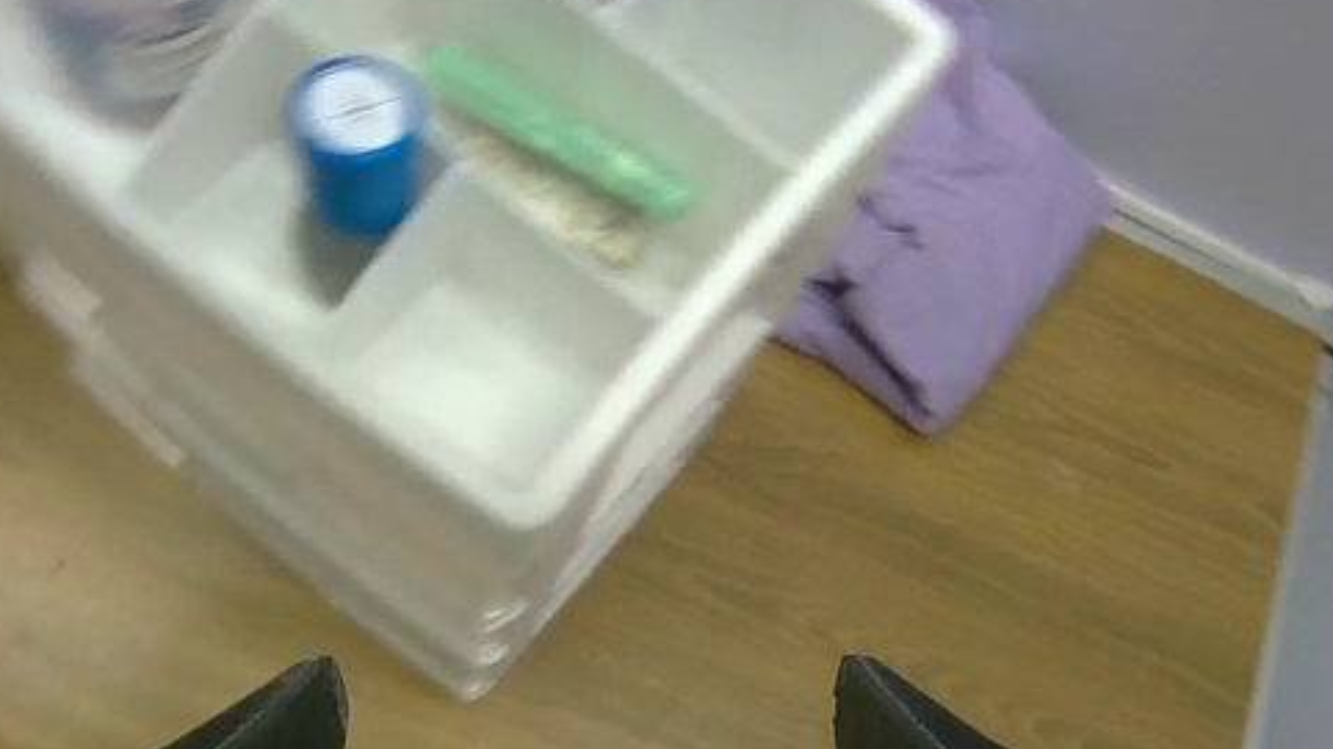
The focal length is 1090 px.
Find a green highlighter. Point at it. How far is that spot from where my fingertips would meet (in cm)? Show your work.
Where the fingertips would meet: at (585, 682), depth ≈ 14.9 cm
Green highlighter: at (485, 89), depth ≈ 28.9 cm
Ahead = object depth − fingertip depth = 28.9 − 14.9 = 14.0 cm
Right of the fingertips ≈ -3.3 cm
Down from the fingertips ≈ -14.0 cm
Straight-line distance = √(ahead² + right² + down²) = √(14.0² + (-3.3)² + (-14.0)²) = 20.1 cm
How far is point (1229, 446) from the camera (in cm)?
58.2
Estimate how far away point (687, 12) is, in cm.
30.4
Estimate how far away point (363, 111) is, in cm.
23.3
